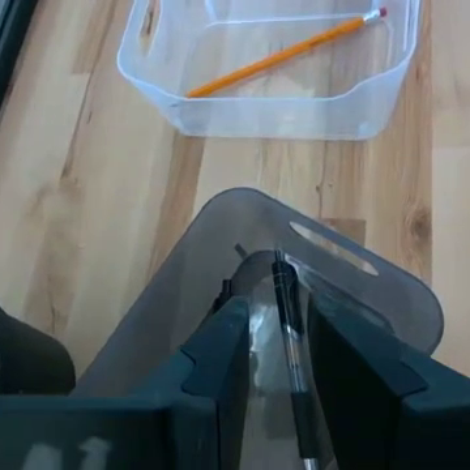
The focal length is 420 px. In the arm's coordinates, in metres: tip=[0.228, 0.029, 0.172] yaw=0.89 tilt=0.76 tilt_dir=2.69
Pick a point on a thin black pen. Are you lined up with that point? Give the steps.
Thin black pen: pixel (287, 342)
Where the gripper would land if lowered straight down: (314, 373)
Error right in the image ≈ -0.016 m
Error up in the image ≈ 0.020 m
Image right, in the arm's axes = (cos(yaw), sin(yaw)) = (cos(0.89), sin(0.89)) = (0.629, 0.777)
Image up, in the arm's axes = (-sin(yaw), cos(yaw)) = (-0.777, 0.629)
Move = error right × image right + error up × image up = -0.016 × (0.629, 0.777) + 0.020 × (-0.777, 0.629) = (-0.026, 0.000) m
Target = tip + move = (0.228, 0.029) + (-0.026, 0.000) = (0.202, 0.029) m
Length of the move = √((-0.026)² + 0.000²) = 0.026 m
Lined up (within 0.02 m)? 0.026 ≥ 0.02, so no
